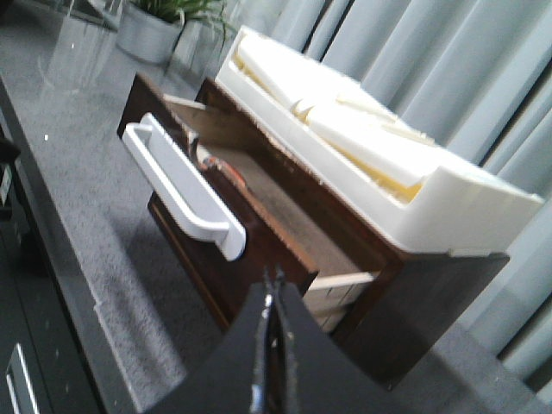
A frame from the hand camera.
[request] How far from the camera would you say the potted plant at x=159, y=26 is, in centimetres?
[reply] 121.6
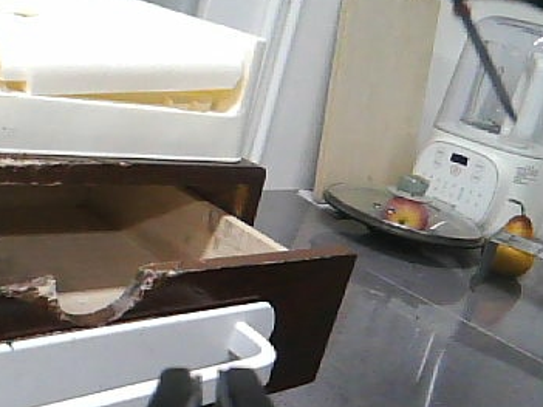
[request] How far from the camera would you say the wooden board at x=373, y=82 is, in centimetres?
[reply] 136.4
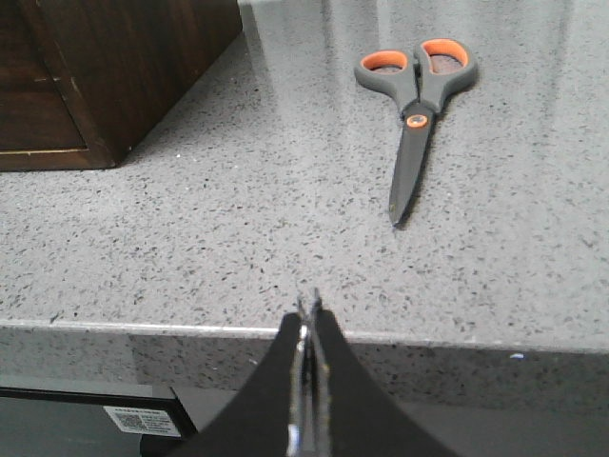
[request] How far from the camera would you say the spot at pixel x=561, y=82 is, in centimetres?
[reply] 28.5
